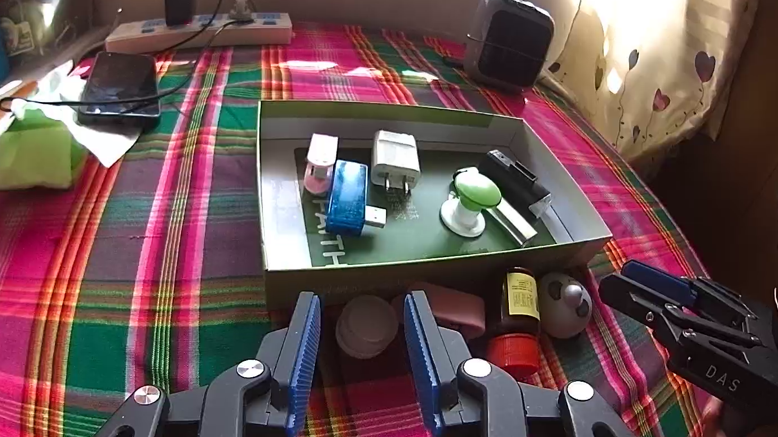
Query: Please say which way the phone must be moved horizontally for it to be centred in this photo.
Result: right
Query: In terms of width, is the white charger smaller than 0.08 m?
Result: Yes.
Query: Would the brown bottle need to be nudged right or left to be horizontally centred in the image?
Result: left
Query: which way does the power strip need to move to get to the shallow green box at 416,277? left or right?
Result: right
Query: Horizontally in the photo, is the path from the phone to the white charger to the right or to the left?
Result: right
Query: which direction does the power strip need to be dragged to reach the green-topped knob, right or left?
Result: right
